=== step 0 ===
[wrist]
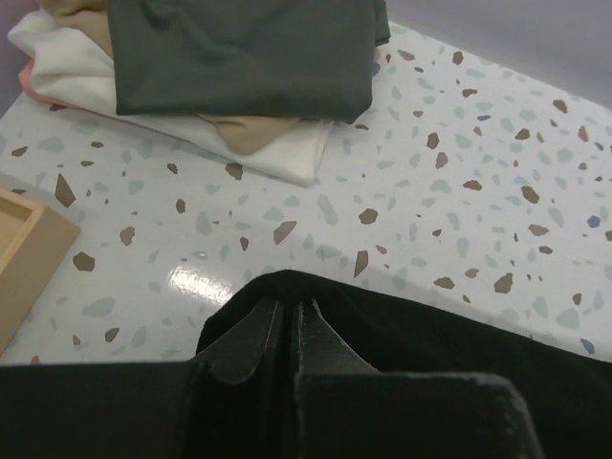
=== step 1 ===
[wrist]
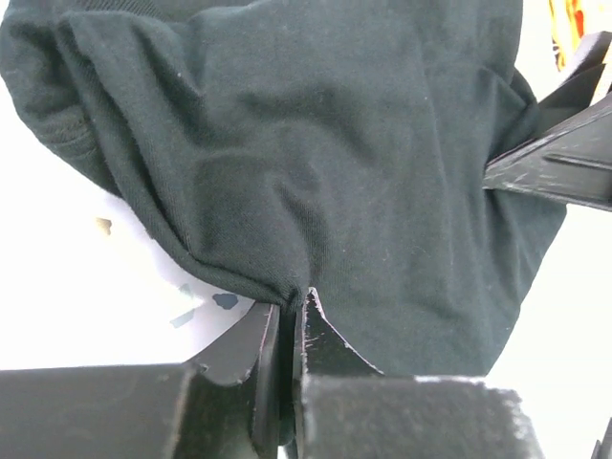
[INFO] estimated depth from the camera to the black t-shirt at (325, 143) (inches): 5.8
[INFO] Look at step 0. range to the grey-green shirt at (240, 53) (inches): 11.2
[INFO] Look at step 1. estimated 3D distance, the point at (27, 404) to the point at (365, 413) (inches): 1.1
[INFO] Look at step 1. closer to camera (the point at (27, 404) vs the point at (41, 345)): point at (27, 404)
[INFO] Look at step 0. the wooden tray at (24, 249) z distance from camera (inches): 10.1
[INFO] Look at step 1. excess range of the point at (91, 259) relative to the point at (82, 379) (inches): 3.4
